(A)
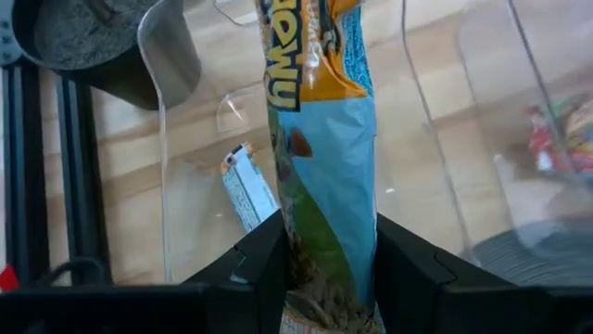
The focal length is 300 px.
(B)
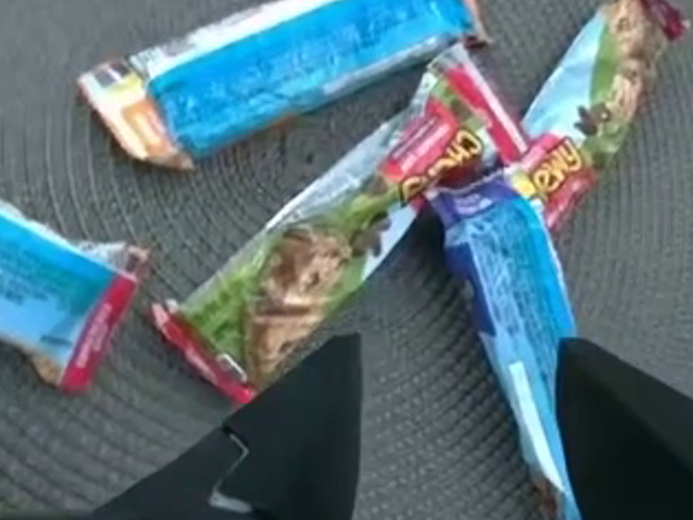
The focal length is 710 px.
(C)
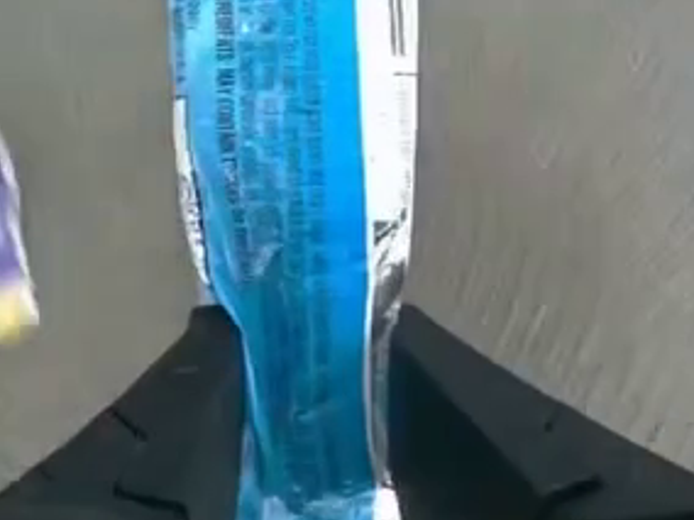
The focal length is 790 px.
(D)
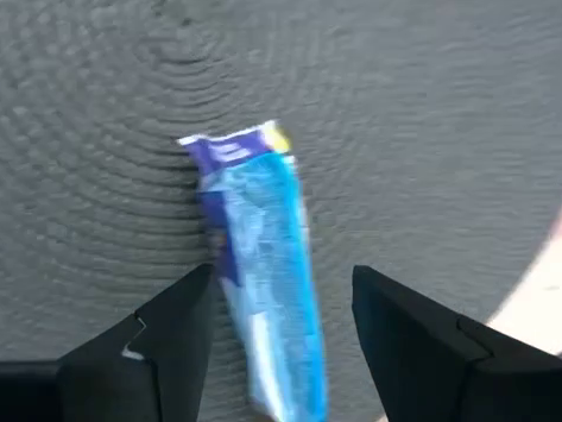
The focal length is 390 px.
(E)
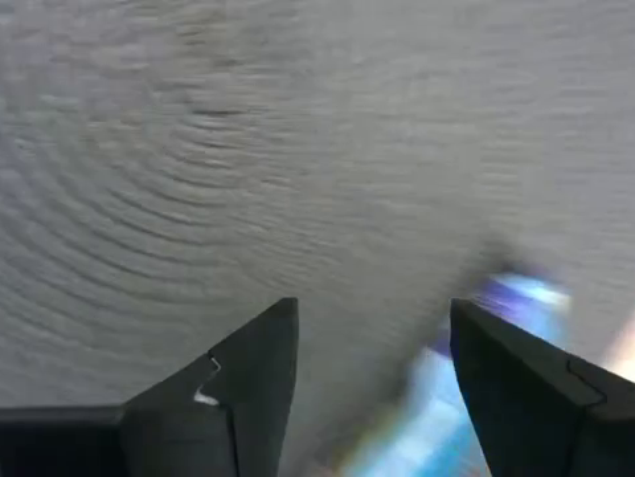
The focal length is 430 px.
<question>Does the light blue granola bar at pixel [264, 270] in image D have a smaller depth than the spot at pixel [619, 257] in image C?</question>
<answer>yes</answer>
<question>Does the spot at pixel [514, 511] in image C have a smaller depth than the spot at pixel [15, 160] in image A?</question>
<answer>yes</answer>
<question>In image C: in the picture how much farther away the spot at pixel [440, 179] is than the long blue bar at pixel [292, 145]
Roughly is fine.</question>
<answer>8 cm</answer>
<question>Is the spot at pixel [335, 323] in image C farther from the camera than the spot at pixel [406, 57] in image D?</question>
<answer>no</answer>
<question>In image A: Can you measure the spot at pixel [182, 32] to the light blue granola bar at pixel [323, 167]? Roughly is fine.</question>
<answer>22 cm</answer>
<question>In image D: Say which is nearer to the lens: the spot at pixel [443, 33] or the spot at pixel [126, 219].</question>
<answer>the spot at pixel [126, 219]</answer>
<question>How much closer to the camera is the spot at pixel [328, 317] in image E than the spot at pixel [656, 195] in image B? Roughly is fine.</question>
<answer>14 cm</answer>
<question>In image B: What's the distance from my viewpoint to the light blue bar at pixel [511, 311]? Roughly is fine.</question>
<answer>22 cm</answer>
